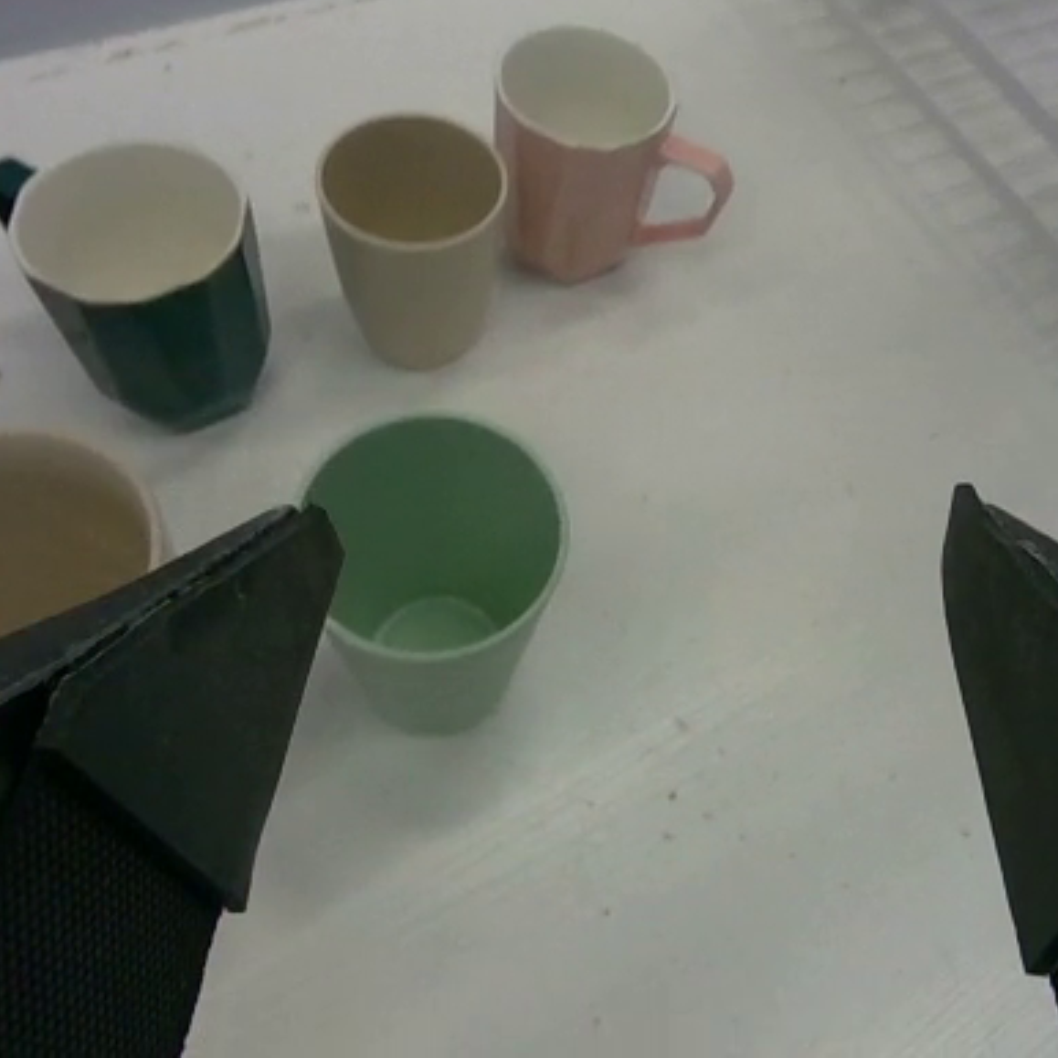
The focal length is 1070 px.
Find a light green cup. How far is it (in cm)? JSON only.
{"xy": [450, 516], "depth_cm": 40.0}
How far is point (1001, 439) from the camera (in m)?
0.55
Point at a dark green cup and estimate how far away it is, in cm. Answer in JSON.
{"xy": [132, 237], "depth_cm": 42.7}
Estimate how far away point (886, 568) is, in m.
0.50
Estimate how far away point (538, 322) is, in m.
0.54
